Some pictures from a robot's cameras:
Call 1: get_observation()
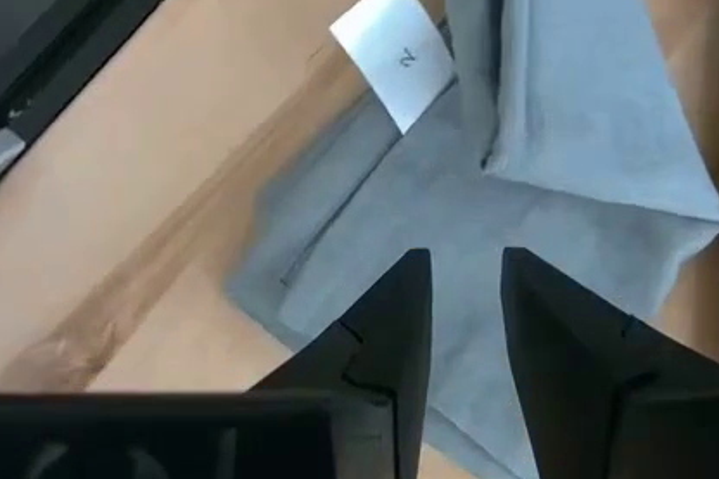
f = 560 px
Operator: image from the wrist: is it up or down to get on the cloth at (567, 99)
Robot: up
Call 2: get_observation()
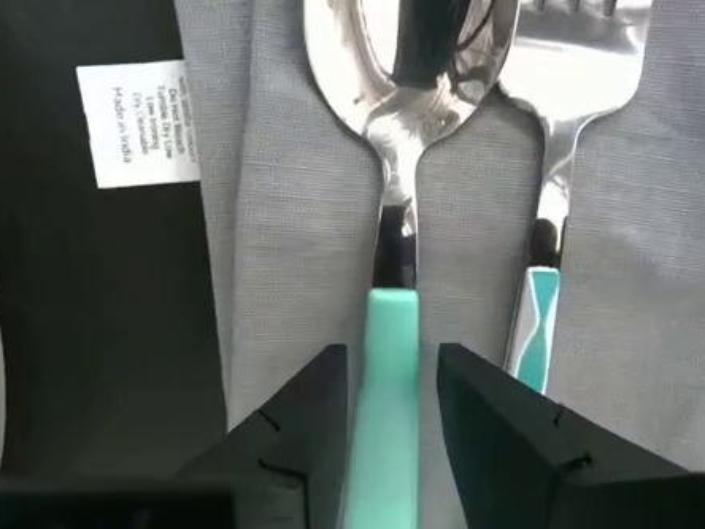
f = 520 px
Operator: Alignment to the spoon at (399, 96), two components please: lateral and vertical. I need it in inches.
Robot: left by 0 inches and up by 2 inches
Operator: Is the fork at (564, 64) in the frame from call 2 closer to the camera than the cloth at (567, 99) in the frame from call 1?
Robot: yes
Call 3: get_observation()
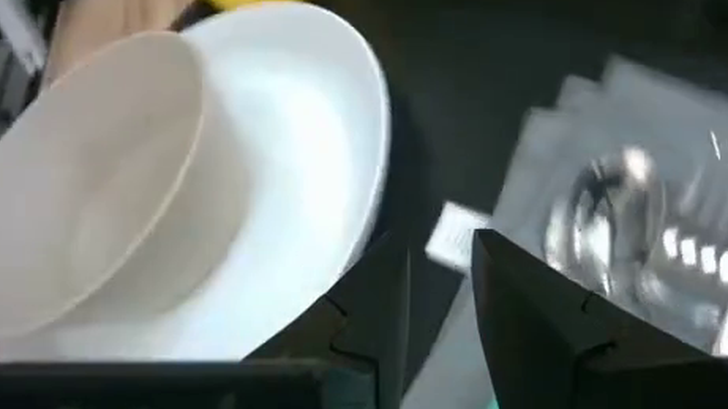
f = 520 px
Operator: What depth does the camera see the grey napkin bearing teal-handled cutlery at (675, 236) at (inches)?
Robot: 8 inches
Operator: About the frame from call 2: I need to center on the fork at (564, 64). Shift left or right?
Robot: right
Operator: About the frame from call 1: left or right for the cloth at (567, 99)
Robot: right
